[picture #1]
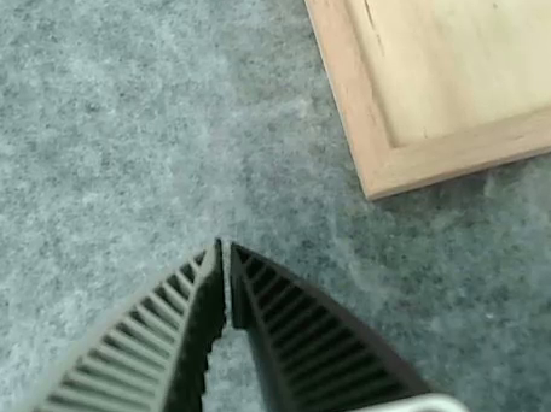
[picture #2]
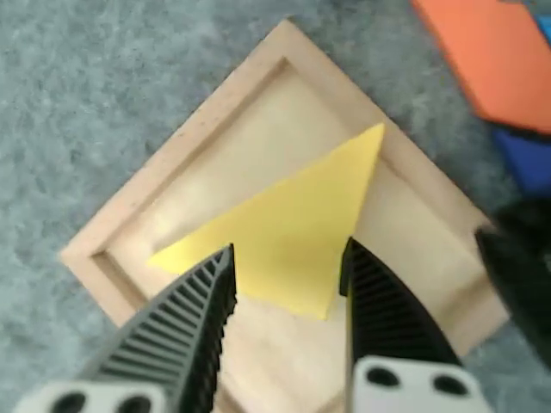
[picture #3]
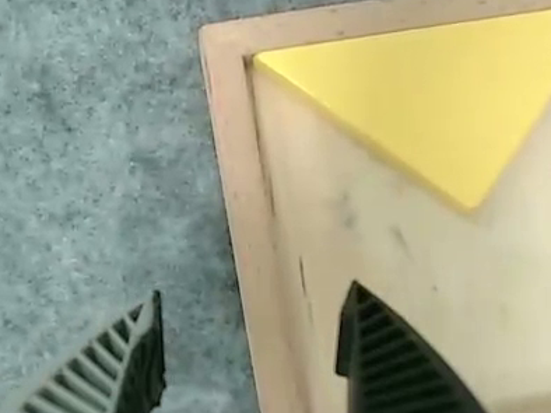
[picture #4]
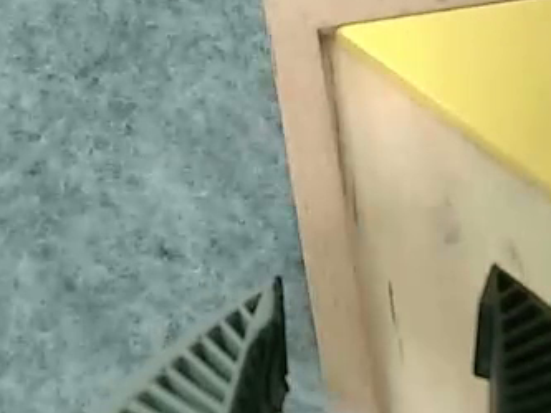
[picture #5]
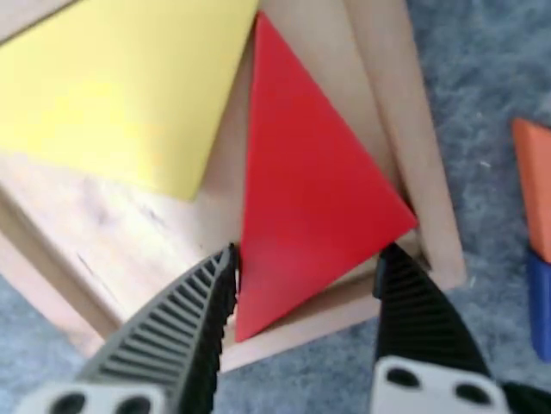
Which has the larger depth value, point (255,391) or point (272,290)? point (255,391)
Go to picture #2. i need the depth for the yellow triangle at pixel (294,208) 13.3 cm
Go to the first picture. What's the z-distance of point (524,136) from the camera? 13.9 cm
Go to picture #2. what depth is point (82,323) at 15.6 cm
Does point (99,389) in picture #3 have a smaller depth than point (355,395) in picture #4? yep
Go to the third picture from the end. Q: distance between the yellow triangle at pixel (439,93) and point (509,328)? 6.4 cm
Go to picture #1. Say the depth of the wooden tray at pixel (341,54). 15.2 cm
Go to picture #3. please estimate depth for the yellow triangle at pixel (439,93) 16.9 cm
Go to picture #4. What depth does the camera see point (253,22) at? 16.3 cm
